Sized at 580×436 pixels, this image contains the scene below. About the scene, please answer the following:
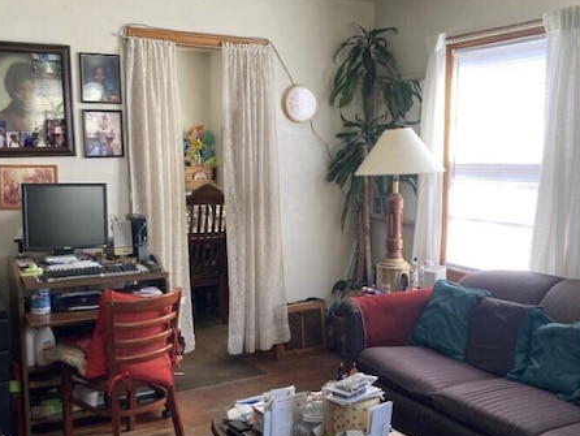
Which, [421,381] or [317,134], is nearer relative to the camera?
[421,381]

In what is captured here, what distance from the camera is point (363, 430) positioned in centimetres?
204

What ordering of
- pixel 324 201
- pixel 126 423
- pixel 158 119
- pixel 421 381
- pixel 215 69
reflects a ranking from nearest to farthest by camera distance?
pixel 421 381, pixel 126 423, pixel 158 119, pixel 324 201, pixel 215 69

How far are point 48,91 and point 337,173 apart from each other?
2.01 meters

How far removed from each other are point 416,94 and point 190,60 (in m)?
3.00

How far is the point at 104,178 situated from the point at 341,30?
2.05 meters

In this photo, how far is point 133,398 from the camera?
3.00 m

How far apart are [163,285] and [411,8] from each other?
2605 millimetres

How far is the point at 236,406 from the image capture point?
8.25ft

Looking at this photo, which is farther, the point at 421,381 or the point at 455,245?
the point at 455,245

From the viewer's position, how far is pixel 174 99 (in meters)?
4.09

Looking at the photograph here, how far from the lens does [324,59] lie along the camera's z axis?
4.68 m

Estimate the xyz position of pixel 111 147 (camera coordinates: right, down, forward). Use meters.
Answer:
(-1.10, -0.43, 3.99)

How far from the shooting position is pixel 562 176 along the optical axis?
10.7 ft

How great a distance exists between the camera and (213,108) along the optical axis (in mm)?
6595

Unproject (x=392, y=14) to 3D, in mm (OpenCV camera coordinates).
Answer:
(753, -1492, 4662)

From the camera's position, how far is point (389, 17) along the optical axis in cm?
469

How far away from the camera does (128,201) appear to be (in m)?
4.07

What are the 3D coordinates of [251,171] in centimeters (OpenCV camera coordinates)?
(-26, -32, 437)

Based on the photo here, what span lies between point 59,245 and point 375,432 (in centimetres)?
225

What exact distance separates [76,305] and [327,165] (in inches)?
86.9

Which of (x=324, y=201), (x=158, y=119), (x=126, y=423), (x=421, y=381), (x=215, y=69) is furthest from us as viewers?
(x=215, y=69)
